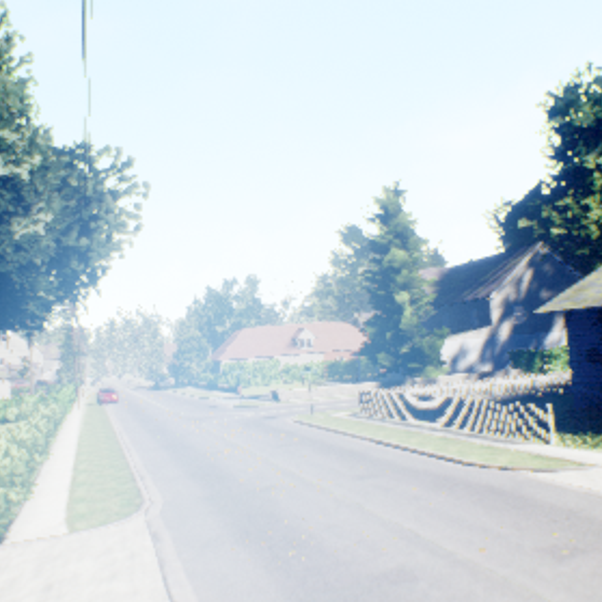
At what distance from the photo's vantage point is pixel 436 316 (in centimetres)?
6943

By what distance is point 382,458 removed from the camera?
21916mm

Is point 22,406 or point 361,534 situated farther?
point 22,406

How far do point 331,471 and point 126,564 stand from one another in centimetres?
918

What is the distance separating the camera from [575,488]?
51.9 ft

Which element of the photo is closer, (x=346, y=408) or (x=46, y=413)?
(x=46, y=413)

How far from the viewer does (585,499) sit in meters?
14.7

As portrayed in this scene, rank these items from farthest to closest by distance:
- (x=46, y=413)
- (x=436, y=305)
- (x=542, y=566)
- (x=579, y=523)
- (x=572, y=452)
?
(x=436, y=305), (x=46, y=413), (x=572, y=452), (x=579, y=523), (x=542, y=566)

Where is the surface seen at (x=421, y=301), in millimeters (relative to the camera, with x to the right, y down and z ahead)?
(9144, 139, 55464)

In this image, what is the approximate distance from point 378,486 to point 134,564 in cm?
742

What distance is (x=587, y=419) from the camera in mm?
27765

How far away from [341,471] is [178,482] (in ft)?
15.8

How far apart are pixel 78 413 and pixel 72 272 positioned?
992 inches

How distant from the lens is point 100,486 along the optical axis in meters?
19.5

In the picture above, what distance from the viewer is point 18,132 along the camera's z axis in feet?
87.3

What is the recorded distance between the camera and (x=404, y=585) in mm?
10127

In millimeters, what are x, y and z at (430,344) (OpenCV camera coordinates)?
(9480, 3400, 53540)

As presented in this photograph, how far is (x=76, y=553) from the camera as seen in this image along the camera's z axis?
12588 mm

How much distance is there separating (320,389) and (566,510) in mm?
38096

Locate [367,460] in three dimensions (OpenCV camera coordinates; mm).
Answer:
(1961, 5006, 21658)

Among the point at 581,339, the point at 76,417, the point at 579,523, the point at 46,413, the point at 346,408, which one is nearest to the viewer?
the point at 579,523

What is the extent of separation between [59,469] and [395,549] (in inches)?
612

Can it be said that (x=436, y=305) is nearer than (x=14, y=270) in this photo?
No
